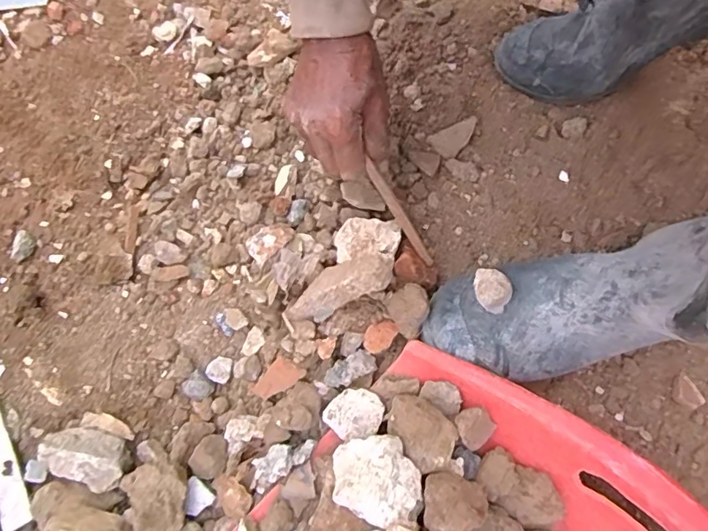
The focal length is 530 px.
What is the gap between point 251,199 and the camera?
0.558 m

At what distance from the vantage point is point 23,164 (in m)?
0.606

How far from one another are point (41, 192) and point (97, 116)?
0.109 meters

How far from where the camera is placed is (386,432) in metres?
0.443

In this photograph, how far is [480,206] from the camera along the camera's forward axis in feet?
1.761

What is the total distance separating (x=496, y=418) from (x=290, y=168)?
0.322m

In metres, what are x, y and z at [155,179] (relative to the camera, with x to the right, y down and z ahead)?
(-0.222, -0.096, 0.588)

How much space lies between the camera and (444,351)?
450 millimetres

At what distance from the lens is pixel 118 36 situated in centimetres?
65.8

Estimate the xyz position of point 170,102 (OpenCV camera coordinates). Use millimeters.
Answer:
(-212, -189, 610)

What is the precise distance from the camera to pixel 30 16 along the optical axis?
2.187 ft

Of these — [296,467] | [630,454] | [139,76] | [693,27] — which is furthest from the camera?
[139,76]

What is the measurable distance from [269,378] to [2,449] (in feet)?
0.827

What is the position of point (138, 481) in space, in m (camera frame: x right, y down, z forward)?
(-0.181, 0.182, 0.442)

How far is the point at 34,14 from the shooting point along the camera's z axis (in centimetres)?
66.7

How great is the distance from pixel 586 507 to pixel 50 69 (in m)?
0.736

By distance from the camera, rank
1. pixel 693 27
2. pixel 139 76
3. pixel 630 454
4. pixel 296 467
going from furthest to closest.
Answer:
1. pixel 139 76
2. pixel 693 27
3. pixel 296 467
4. pixel 630 454

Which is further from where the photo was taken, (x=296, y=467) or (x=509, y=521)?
(x=296, y=467)

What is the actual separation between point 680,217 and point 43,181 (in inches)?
27.07

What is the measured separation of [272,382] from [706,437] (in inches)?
15.43

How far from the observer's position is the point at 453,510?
14.66 inches

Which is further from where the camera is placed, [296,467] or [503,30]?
[503,30]
